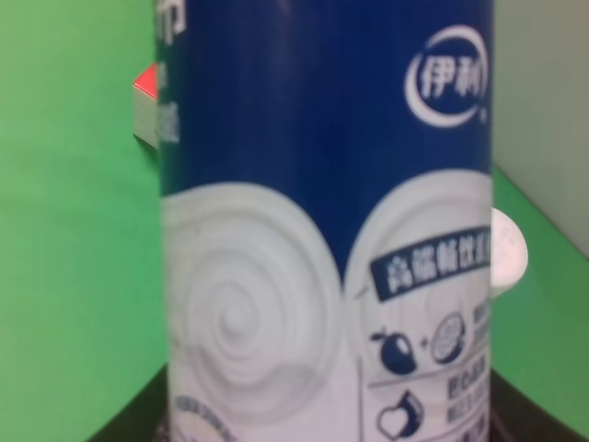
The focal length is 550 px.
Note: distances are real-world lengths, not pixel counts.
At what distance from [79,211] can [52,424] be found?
275 millimetres

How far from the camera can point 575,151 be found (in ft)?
1.265

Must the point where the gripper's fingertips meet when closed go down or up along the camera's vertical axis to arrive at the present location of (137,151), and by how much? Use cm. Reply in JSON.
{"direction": "up", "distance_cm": 8.0}

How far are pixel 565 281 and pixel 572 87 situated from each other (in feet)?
0.489

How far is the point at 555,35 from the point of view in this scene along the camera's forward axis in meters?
0.348

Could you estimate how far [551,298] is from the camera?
1.359 feet

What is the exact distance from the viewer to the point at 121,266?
1.109 ft

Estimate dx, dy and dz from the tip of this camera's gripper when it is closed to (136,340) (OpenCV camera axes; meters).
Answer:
(-0.095, 0.036, 0.202)

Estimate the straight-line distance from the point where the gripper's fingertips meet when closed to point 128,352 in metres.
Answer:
0.225

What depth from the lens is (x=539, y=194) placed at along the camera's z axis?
0.429 meters

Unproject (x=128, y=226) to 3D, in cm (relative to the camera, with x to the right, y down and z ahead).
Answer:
(-10.3, 0.1, 35.0)

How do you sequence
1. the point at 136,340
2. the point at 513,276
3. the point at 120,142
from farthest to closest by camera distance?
the point at 120,142 > the point at 136,340 > the point at 513,276

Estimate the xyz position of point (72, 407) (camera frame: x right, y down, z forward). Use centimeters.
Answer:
(-3.7, 3.1, 9.5)

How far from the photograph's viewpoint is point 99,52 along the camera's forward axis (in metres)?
0.399

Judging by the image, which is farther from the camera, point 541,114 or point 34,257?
point 541,114

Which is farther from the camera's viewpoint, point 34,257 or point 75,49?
point 75,49

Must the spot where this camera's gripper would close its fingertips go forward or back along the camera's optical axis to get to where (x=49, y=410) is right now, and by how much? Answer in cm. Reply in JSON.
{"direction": "back", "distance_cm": 2.7}

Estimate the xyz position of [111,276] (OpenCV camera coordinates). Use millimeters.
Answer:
(-108, 31, 334)

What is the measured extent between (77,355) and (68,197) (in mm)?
99

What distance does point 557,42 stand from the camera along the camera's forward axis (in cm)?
34.9

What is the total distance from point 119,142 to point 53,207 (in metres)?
0.062

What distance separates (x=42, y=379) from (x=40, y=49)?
22.5 cm

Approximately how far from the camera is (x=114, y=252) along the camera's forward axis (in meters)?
0.340

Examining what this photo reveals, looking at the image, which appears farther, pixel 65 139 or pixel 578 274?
pixel 578 274

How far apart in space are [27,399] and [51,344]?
3.0 centimetres

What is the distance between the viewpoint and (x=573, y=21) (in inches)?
13.15

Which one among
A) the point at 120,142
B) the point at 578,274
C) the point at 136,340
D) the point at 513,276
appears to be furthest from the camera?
the point at 578,274
